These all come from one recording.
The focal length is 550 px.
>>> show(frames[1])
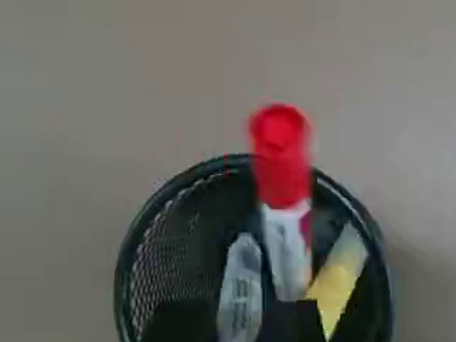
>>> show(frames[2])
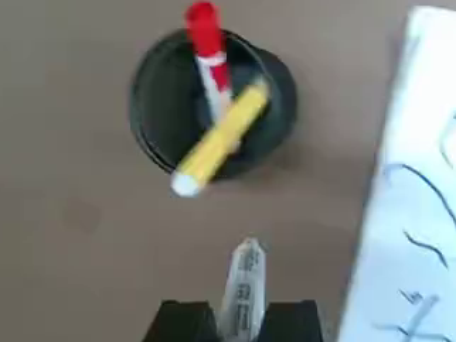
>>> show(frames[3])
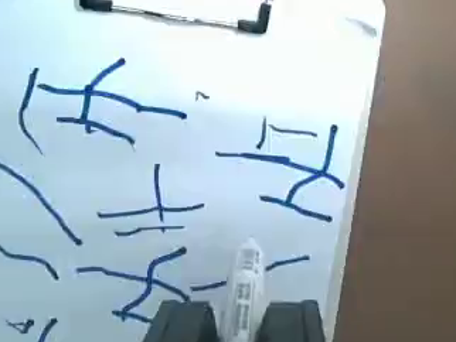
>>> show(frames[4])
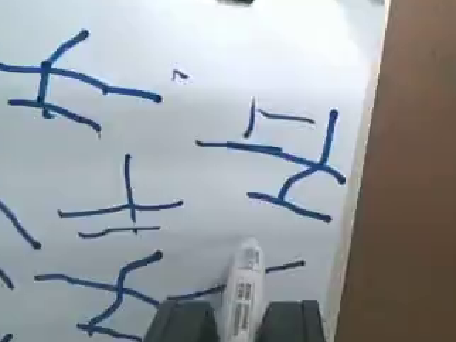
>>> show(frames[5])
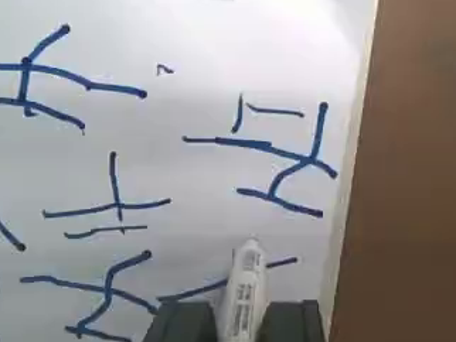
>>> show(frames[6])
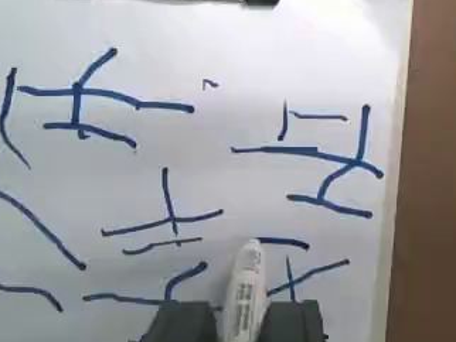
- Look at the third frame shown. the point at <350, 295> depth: 324 millimeters
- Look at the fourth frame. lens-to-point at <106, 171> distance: 258 millimeters
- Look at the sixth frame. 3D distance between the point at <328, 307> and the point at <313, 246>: 34 millimeters
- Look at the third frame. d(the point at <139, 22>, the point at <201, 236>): 120 millimeters
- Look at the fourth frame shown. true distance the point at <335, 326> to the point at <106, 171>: 140 millimeters
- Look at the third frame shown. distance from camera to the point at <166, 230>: 307 millimeters
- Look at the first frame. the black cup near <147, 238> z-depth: 184 millimeters
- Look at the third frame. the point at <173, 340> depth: 126 millimeters
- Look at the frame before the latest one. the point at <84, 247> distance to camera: 260 millimeters
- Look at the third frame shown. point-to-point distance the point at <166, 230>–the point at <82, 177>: 53 millimeters
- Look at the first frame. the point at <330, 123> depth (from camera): 260 millimeters
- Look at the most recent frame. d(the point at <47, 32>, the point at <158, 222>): 97 millimeters
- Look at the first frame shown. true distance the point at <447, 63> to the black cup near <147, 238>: 160 millimeters
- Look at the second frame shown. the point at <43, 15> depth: 442 millimeters
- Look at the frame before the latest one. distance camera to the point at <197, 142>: 253 millimeters
